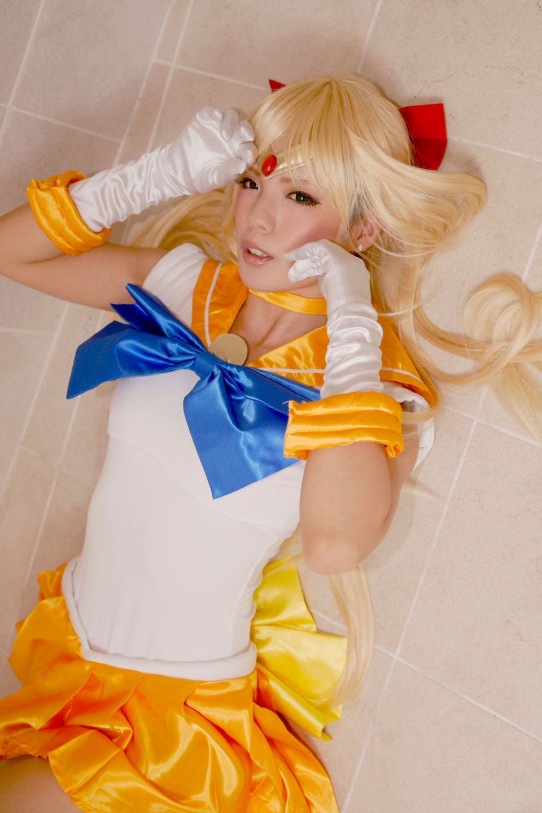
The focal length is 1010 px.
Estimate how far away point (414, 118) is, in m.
1.186
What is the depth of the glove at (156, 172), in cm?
117.5
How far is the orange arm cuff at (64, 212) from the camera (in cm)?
122.5
